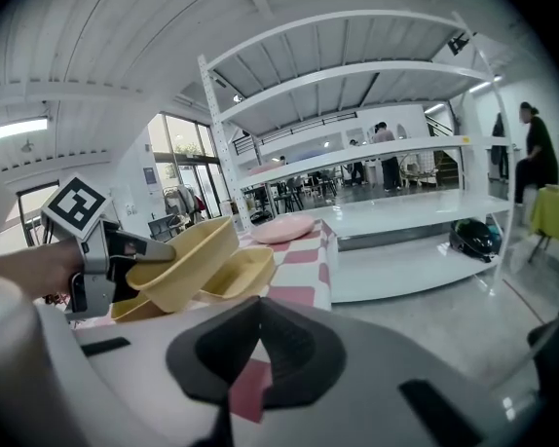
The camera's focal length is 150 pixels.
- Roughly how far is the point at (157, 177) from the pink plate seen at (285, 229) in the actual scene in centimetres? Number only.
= 409.8
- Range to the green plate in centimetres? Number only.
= No green plate in view.
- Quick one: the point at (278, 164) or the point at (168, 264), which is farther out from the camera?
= point at (278, 164)
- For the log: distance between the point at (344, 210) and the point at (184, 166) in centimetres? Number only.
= 499.2
